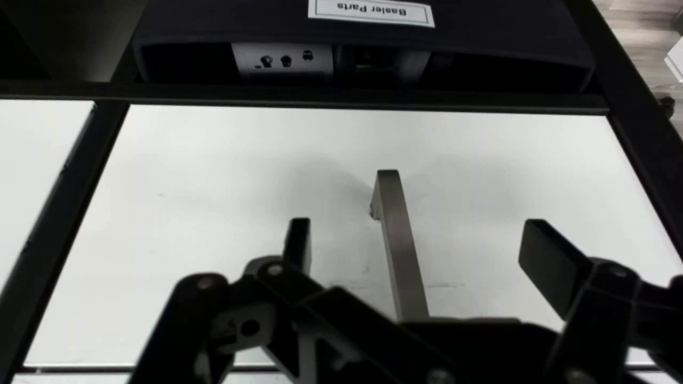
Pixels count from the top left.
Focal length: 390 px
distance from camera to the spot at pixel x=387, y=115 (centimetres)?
About 27.9 cm from the camera.
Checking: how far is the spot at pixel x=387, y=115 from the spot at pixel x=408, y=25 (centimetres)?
My estimate is 6.7 cm.
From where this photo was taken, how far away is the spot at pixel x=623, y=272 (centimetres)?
Approximately 11.5 cm.
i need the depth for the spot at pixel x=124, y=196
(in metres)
Somewhere near 0.231 m.
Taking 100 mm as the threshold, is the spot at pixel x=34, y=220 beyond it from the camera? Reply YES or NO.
YES
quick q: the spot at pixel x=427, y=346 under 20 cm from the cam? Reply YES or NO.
YES
